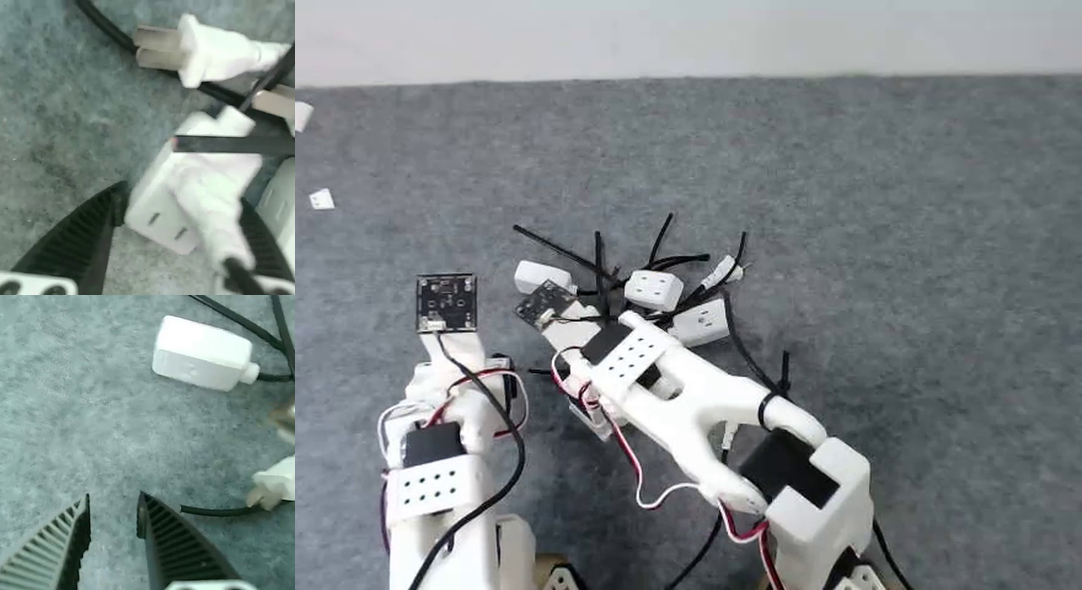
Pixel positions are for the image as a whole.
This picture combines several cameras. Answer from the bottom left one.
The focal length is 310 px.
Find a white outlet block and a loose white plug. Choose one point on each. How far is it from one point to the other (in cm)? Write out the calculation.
White outlet block: pixel (201, 352), depth ≈ 14.7 cm
Loose white plug: pixel (282, 484), depth ≈ 13.8 cm
Gap across the image ≈ 6.9 cm
Depth gap = 14.7 - 13.8 = 0.9 cm
Straight-line distance = sqrt(gap across the image^2 + depth gap^2) = sqrt(6.9^2 + 0.9^2) = 7.0 cm
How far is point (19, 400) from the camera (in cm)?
17.0
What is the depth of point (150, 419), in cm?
16.4
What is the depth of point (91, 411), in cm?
16.6
